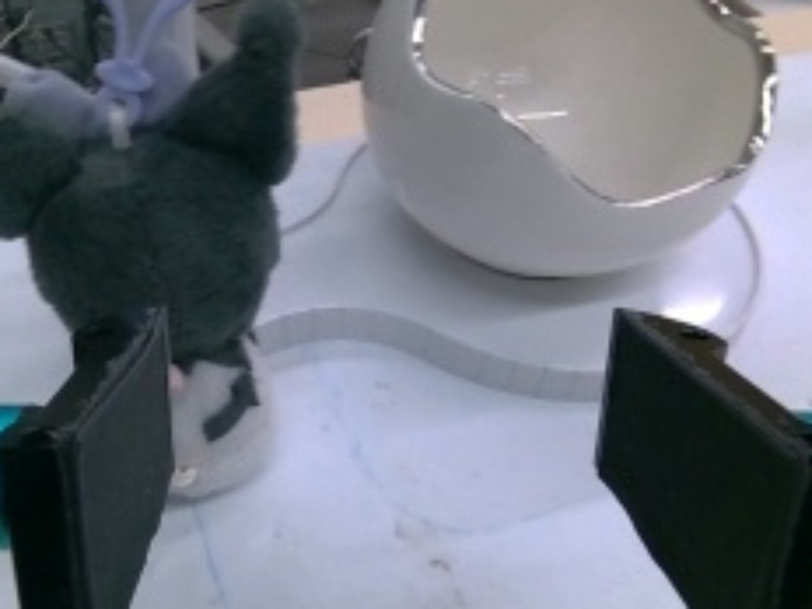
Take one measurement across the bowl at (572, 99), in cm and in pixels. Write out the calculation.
Real size ≈ 12.7 cm
Opposite edges: (375, 16), (748, 178)
Size in the image = √((748 - 375)² + (178 - 16)²) = 407 px
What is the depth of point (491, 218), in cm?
23.5
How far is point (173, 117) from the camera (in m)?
0.18
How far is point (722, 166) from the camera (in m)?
0.25
